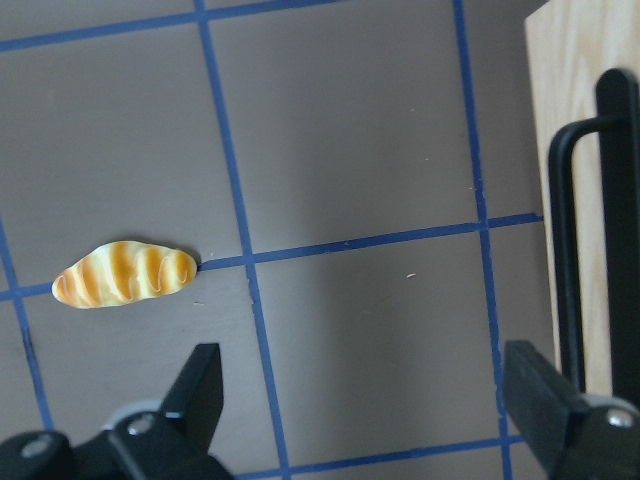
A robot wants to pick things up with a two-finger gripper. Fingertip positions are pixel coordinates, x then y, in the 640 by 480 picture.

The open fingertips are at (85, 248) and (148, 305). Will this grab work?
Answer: Yes

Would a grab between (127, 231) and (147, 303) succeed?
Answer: Yes

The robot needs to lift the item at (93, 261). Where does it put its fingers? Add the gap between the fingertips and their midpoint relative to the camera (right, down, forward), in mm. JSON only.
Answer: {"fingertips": [[115, 230], [139, 308]], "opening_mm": 82, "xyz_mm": [-198, 31, 461]}

